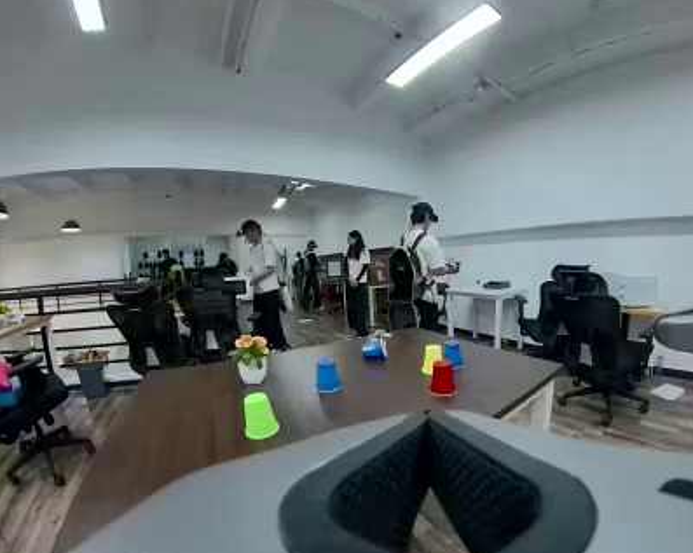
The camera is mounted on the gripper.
[INFO] pixel [566, 51] depth from viewpoint: 140cm
[INFO] 3D distance between pixel [259, 58] and pixel [566, 51]: 317cm
[INFO] point-to-point distance pixel [402, 334]–pixel [594, 129]: 264cm
[INFO] pixel [594, 129] camera depth: 157cm
[INFO] depth difference (pixel [259, 58] farther than pixel [657, 171]): 140cm
